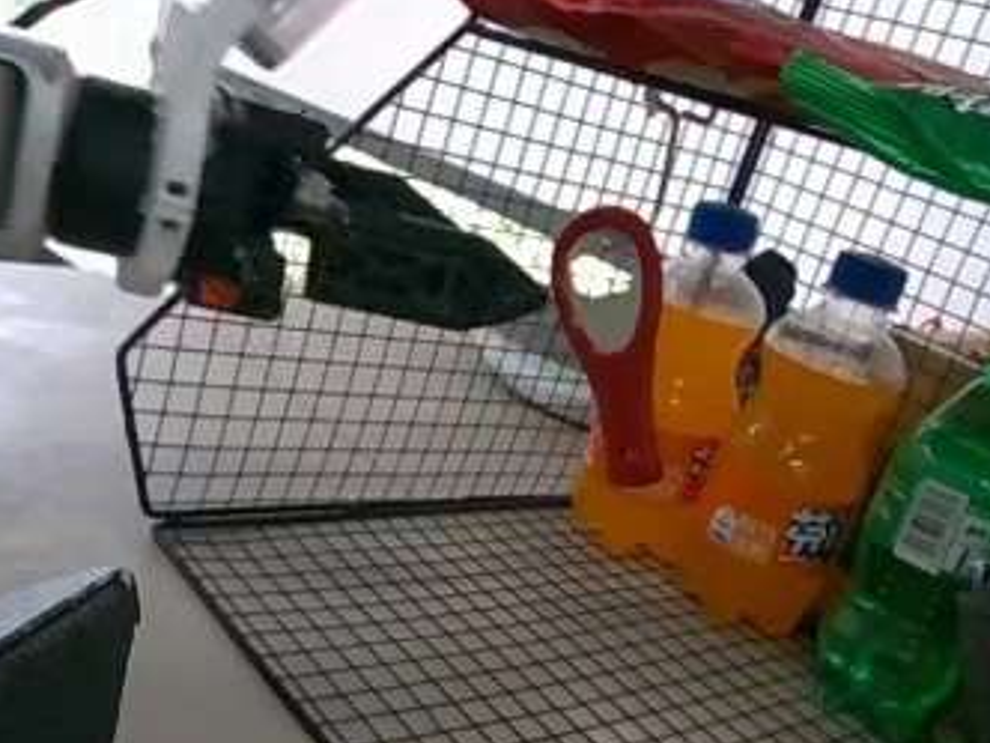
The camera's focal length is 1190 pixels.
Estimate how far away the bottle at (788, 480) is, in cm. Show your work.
True size ≈ 15.3 cm
Edges: (729, 623), (881, 256)
Size in the image = √((881 − 729)² + (623 − 256)²) = 397 px
Distance from the camera = focal length × true size ÷ size in the image = 1190 × 15.3 ÷ 397 = 45.9 cm
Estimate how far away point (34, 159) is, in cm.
30.1
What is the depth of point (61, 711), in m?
0.085
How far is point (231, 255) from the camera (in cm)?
32.8
